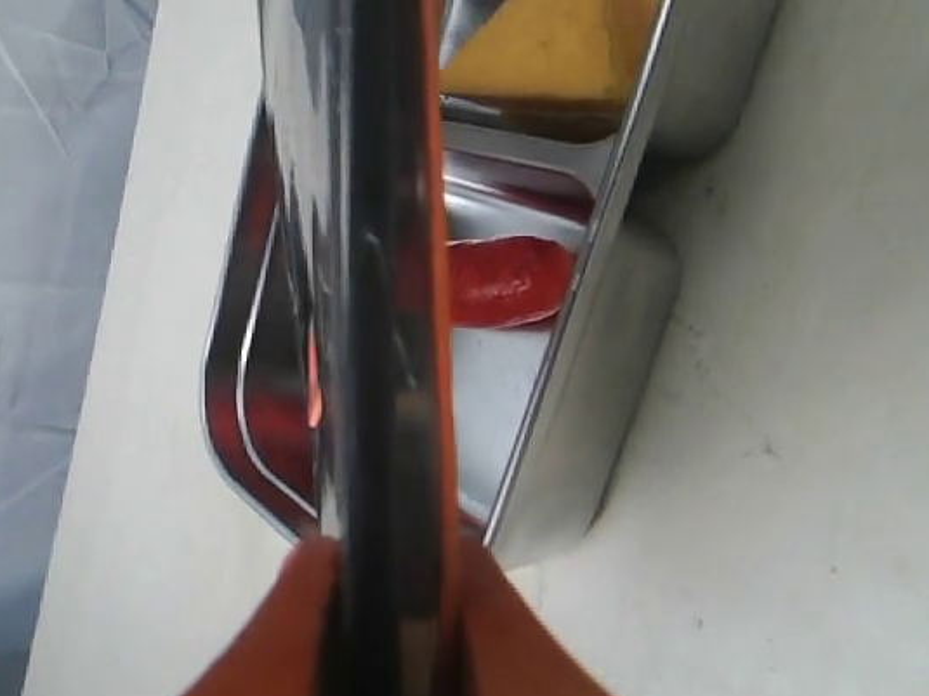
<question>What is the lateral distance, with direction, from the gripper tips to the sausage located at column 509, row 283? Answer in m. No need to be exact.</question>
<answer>0.04 metres right, approximately.</answer>
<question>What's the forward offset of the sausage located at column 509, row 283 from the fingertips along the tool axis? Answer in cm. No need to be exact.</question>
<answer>Something like 15 centimetres.</answer>
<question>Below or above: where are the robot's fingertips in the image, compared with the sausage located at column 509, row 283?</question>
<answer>In the image, the robot's fingertips are below the sausage located at column 509, row 283.</answer>
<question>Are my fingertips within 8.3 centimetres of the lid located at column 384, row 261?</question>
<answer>yes</answer>
